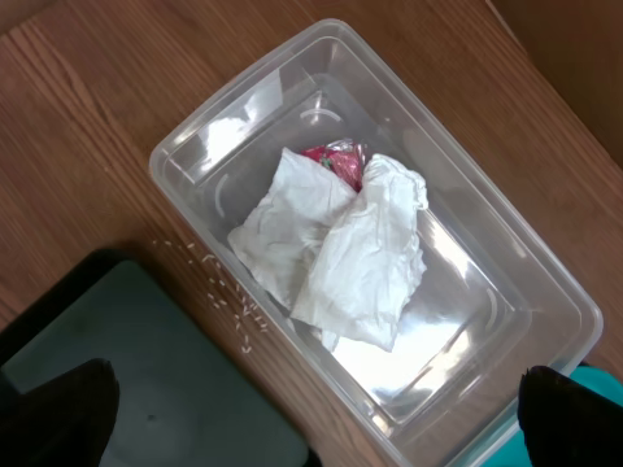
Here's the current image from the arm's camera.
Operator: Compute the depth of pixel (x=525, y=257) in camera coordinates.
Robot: 33.6 centimeters
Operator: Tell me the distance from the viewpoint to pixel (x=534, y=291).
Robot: 36.4 centimeters
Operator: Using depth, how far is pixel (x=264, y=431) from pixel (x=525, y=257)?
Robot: 27.1 centimeters
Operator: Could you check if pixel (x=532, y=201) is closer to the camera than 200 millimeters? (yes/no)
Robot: no
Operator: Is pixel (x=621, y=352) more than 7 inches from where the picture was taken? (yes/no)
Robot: yes
